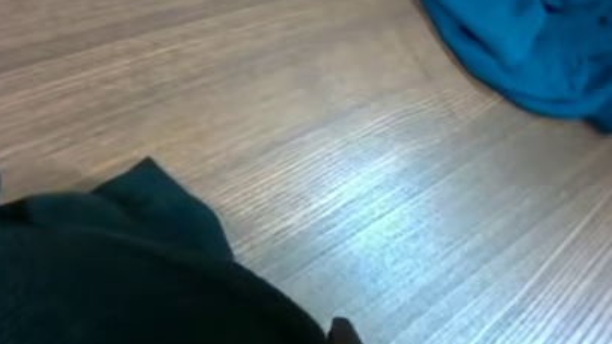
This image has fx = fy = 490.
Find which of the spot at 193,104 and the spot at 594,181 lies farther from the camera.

the spot at 594,181

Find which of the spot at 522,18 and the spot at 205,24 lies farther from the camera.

the spot at 522,18

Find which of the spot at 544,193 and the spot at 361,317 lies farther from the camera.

the spot at 544,193

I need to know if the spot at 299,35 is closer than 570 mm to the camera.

yes

